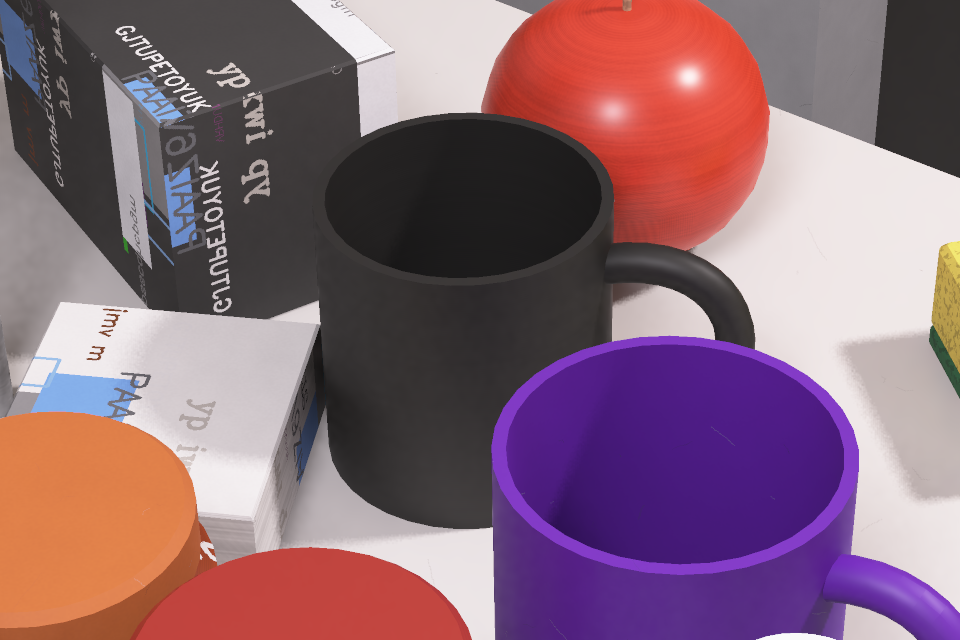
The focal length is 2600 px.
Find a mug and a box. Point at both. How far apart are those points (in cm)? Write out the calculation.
Mug: at (467, 337), depth ≈ 61.6 cm
Box: at (194, 134), depth ≈ 67.4 cm
Difference across the image ≈ 8.8 cm
Depth difference = 67.4 - 61.6 = 5.8 cm
Distance = √(difference across the image² + depth difference²) = √(8.8² + 5.8²) = 10.5 cm
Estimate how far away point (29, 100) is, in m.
0.760
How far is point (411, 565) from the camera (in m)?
0.643
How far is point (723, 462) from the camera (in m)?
0.576
